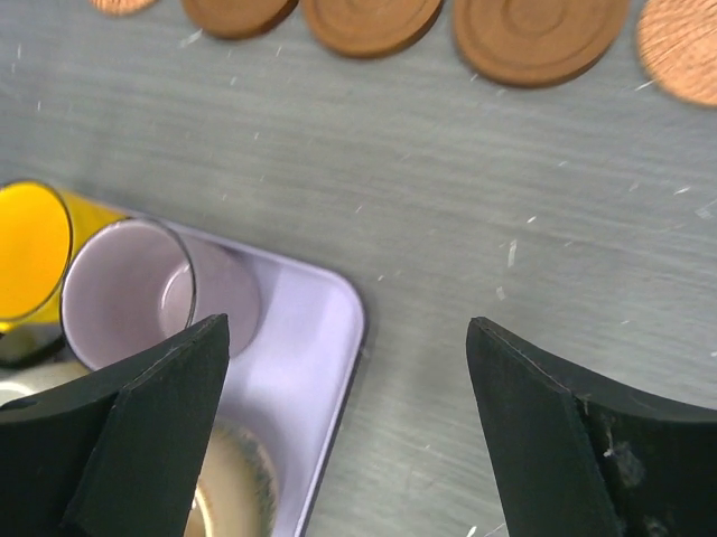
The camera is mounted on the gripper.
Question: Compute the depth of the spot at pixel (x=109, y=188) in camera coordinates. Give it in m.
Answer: Its depth is about 0.362 meters.

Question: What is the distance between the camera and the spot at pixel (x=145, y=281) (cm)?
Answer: The depth is 29.8 centimeters.

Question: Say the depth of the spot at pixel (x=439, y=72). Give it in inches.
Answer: Its depth is about 12.0 inches.

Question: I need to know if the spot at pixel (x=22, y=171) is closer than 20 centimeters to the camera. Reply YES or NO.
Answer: NO

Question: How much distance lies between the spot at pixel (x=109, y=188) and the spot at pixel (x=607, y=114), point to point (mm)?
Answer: Estimated: 374 millimeters.

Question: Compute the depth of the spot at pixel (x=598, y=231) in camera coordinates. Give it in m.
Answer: 0.266 meters.

